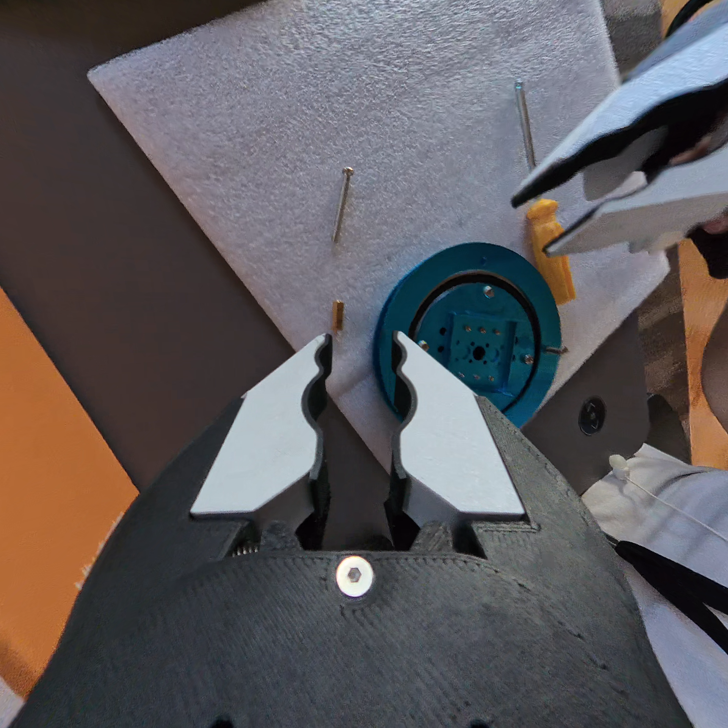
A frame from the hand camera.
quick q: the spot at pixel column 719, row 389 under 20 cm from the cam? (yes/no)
no
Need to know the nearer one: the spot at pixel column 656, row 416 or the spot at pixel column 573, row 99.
spot at pixel column 573, row 99
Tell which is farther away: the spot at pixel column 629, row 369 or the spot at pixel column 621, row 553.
spot at pixel column 629, row 369
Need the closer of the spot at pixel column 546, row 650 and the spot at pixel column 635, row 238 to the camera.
spot at pixel column 546, row 650
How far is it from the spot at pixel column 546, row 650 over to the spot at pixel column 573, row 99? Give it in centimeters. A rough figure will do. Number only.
31
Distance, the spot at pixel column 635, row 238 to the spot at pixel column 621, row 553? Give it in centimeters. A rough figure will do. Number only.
20
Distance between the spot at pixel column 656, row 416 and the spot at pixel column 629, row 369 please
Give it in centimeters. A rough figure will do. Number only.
30
